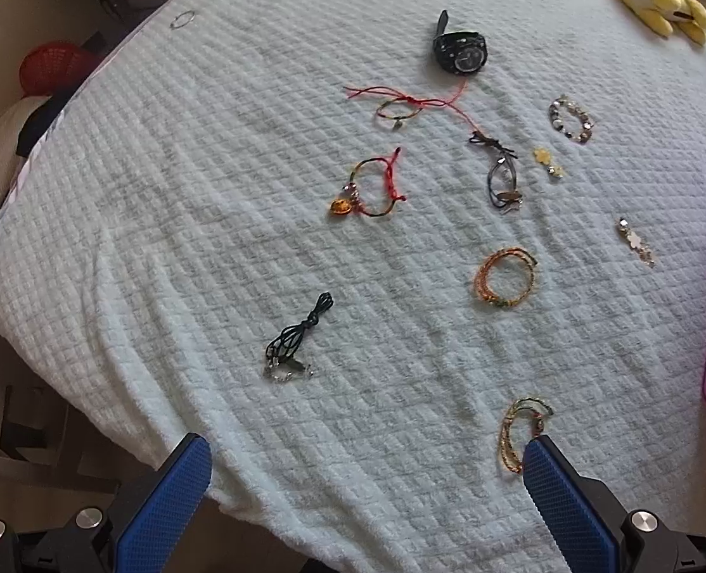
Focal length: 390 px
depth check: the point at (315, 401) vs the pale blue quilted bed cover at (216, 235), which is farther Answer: The pale blue quilted bed cover at (216, 235).
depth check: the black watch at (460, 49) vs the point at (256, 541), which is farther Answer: The point at (256, 541).
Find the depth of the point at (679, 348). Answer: 29.3 cm.
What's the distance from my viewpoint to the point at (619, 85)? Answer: 40.8 cm.
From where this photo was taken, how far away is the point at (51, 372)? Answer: 34.3 cm.
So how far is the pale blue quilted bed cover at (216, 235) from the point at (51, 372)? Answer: 25.9 cm.
